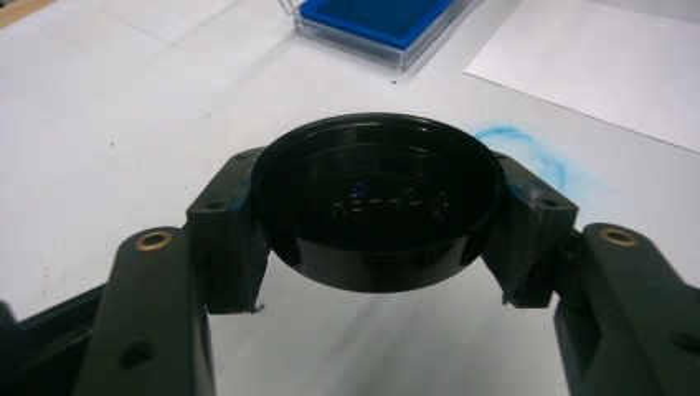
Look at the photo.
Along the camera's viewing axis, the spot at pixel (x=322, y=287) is 14 centimetres out.
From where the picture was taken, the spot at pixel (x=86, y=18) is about 29 centimetres away.
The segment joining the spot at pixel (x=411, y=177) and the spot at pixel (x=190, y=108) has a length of 17 centimetres.
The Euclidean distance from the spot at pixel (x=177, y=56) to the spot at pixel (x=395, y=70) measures 15 centimetres.
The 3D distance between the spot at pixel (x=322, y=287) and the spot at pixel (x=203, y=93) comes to 15 centimetres.
